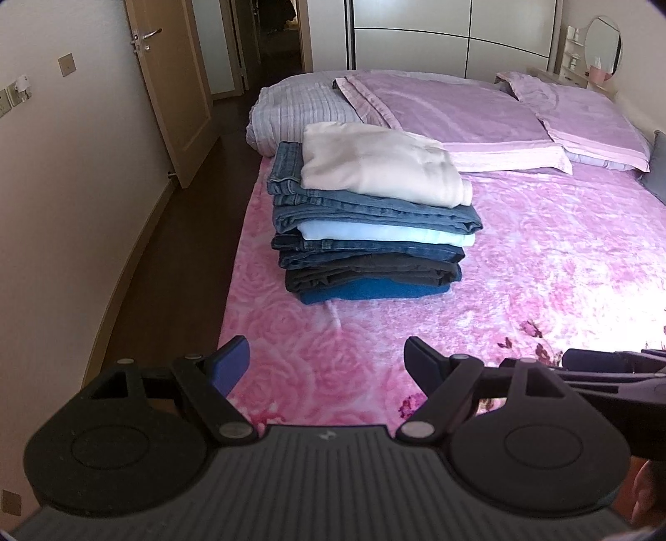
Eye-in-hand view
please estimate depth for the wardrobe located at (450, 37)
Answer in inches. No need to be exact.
approx. 68 in
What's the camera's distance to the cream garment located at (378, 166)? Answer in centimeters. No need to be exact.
approx. 39 cm
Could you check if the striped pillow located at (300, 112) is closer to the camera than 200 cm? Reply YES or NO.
YES
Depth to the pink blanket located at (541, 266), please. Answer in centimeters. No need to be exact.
approx. 58 cm
